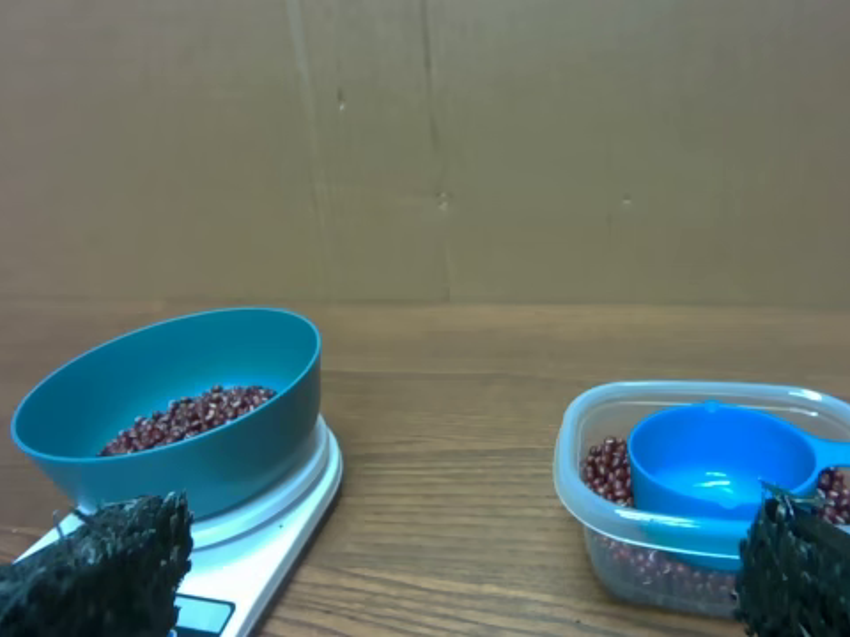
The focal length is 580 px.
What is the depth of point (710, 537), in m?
0.236
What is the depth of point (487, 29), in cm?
53.4
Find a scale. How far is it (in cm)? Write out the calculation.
Position in the image: (252, 538)
Edges: (225, 512), (296, 558)
Apparent size = √((296 − 225)² + (558 − 512)²) = 85 px
True size ≈ 4.7 cm
Distance = focal length × true size ÷ apparent size = 580 × 4.7 ÷ 85 = 32.1 cm
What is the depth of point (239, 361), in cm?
41.8
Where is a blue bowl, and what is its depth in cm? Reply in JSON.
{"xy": [248, 345], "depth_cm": 41.4}
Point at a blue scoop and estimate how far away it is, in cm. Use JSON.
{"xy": [712, 448], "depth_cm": 31.7}
